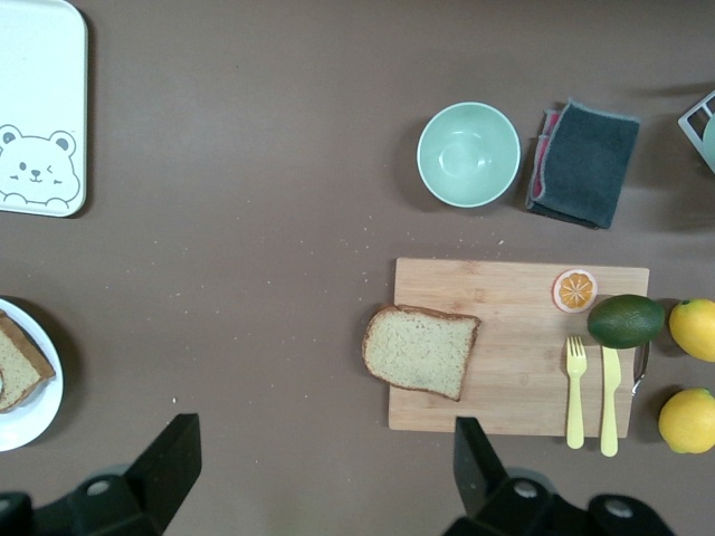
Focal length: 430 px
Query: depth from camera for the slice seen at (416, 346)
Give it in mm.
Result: 561
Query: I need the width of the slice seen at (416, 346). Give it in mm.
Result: 139
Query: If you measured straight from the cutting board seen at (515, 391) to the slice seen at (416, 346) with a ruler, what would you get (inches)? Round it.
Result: 6
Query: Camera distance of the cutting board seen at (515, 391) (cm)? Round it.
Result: 59
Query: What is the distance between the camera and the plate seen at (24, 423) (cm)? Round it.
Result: 60
